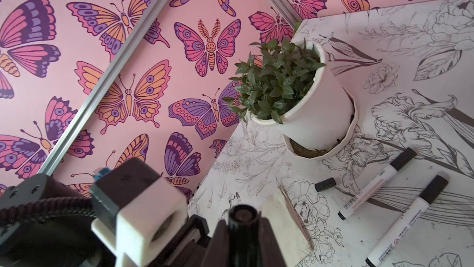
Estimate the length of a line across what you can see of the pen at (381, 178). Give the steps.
True span ≈ 13.8 cm
Opposite edges: (339, 217), (412, 150)
Apparent span = sqrt((412 - 339)^2 + (217 - 150)^2) = 99 px
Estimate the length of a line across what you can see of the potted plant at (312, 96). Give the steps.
True span ≈ 22.4 cm
Opposite edges: (239, 62), (352, 115)
Apparent span = sqrt((352 - 239)^2 + (115 - 62)^2) = 125 px
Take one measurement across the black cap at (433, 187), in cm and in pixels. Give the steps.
True span ≈ 3.5 cm
Opposite edges: (424, 200), (443, 177)
Apparent span = sqrt((443 - 424)^2 + (200 - 177)^2) = 30 px
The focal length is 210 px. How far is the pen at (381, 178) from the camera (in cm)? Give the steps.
Depth = focal length * true span / apparent span = 210 * 13.8 / 99 = 29.3 cm
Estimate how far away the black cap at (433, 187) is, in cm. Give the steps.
Depth = focal length * true span / apparent span = 210 * 3.5 / 30 = 24.5 cm
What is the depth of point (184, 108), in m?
0.701
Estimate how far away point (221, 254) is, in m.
0.072
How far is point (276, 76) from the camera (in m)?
0.353
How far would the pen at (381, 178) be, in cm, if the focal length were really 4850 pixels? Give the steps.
Depth = focal length * true span / apparent span = 4850 * 13.8 / 99 = 676.1 cm
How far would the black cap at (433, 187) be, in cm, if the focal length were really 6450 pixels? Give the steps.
Depth = focal length * true span / apparent span = 6450 * 3.5 / 30 = 752.5 cm
